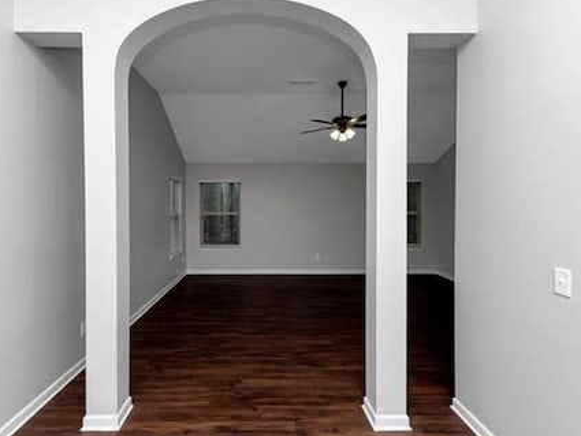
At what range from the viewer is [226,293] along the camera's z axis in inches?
273

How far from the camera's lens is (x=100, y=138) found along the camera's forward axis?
2717 millimetres

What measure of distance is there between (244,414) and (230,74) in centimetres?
412

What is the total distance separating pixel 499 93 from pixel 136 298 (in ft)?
14.8

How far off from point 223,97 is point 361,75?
2164 millimetres

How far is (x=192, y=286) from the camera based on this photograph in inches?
296

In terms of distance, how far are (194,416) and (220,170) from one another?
6143 mm

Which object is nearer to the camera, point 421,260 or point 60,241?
point 60,241

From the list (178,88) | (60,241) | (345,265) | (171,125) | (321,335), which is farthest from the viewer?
(345,265)

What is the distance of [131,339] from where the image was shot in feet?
14.9

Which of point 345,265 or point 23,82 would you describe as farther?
point 345,265

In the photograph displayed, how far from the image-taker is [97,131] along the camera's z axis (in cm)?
272

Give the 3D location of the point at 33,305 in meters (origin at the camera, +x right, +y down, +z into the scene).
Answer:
(-1.66, 0.57, 2.98)

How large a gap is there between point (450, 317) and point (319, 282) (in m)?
2.94

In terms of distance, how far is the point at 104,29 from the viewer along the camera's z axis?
271cm

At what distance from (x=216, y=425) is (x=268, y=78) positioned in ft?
13.9

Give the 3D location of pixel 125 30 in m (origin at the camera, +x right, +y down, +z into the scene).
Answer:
(-0.99, -1.13, 2.71)

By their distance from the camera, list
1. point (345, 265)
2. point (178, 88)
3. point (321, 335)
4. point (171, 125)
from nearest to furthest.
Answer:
point (321, 335)
point (178, 88)
point (171, 125)
point (345, 265)

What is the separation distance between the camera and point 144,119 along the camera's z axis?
5575mm

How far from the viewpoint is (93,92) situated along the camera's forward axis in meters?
2.71

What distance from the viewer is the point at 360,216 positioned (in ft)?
28.0

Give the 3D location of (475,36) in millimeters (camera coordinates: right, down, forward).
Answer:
(1145, -1124, 2637)

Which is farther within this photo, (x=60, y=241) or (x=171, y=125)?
(x=171, y=125)
